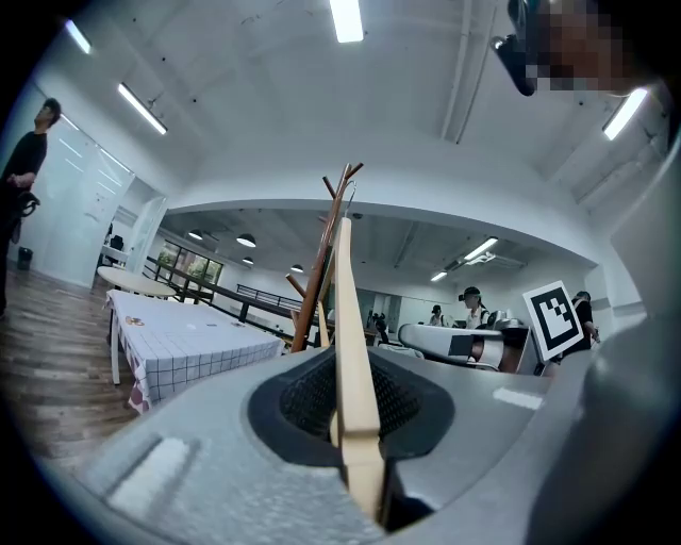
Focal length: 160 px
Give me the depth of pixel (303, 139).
1909mm

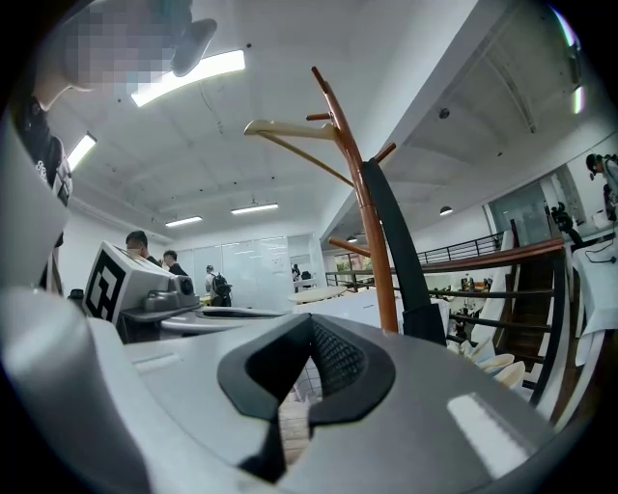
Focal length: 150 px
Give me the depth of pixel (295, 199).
4697mm

